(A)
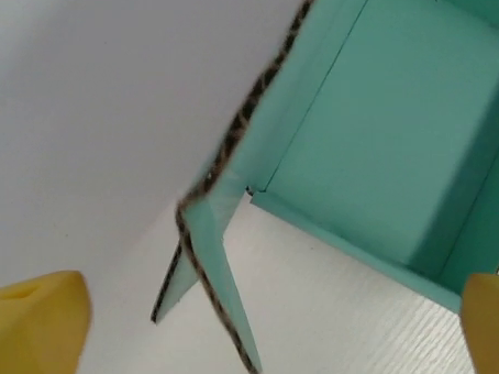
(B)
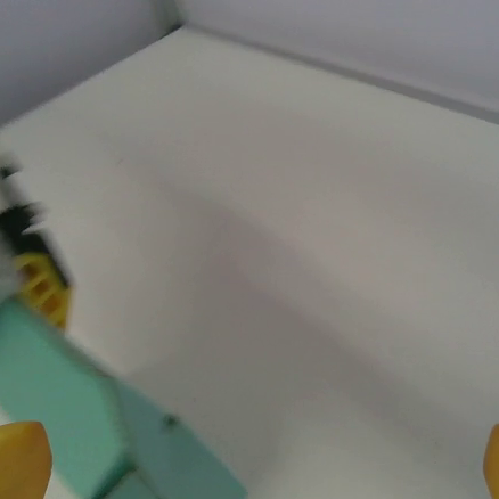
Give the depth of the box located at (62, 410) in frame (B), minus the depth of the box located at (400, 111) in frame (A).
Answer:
-7.9 centimetres
